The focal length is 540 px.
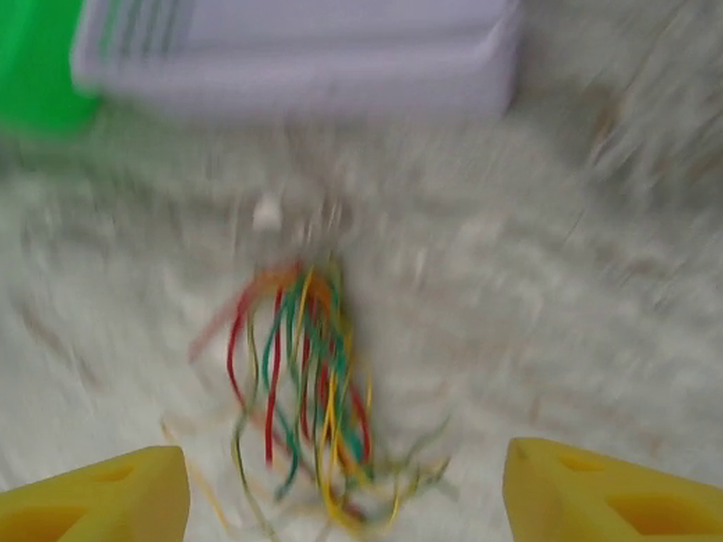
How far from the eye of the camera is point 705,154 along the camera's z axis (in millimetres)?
262

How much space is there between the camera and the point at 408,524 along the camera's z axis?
27.7cm

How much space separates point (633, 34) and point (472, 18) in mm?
86

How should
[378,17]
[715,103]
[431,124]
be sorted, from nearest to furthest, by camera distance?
[715,103]
[431,124]
[378,17]

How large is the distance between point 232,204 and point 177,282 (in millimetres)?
64

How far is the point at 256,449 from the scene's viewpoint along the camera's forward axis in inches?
12.33

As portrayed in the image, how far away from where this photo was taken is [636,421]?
0.251 meters

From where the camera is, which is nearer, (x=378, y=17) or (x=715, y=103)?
(x=715, y=103)

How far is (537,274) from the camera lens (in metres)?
0.279

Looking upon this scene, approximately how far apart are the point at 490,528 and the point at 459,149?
19.7 centimetres

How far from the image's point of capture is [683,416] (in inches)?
9.67

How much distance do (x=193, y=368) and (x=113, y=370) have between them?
0.066 meters

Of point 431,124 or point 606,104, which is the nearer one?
point 606,104

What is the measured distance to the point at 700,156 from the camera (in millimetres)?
263

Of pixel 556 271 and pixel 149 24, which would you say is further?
pixel 149 24

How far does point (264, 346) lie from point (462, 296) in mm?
118

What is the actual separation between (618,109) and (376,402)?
0.198m

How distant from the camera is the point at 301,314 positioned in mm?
302

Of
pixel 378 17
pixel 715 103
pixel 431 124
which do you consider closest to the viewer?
pixel 715 103

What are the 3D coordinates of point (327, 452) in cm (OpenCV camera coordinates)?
(-1.9, 9.9, 29.7)

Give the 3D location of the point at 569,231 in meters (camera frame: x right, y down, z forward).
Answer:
(0.105, -0.020, 0.277)

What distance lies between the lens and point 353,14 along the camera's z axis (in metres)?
0.345

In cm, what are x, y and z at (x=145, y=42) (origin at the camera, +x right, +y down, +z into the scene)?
(-14.6, -15.4, 35.5)
